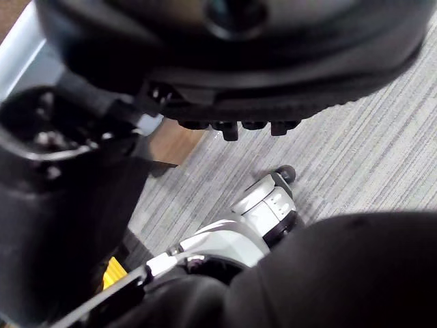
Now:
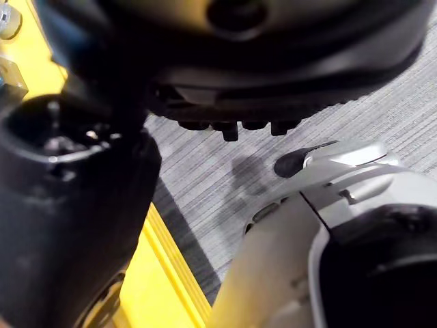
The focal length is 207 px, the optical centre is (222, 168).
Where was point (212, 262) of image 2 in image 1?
hidden
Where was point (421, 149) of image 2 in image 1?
[360, 152]
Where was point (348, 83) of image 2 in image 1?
on the gripper
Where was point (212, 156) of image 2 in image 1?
[184, 211]
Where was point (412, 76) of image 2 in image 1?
hidden
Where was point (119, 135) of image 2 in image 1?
on the gripper
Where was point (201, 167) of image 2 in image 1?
[177, 224]
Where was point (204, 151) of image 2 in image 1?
[176, 208]
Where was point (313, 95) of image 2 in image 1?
on the gripper
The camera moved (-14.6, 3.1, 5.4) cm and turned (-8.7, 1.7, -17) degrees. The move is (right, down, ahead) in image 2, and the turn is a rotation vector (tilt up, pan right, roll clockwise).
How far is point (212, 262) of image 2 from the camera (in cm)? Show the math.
In image 1: hidden, so can't triangulate
Estimated depth ≈ 67.1 cm
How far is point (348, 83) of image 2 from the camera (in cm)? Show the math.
In image 1: it moves with the camera, so can't triangulate
Estimated depth ≈ 5.1 cm
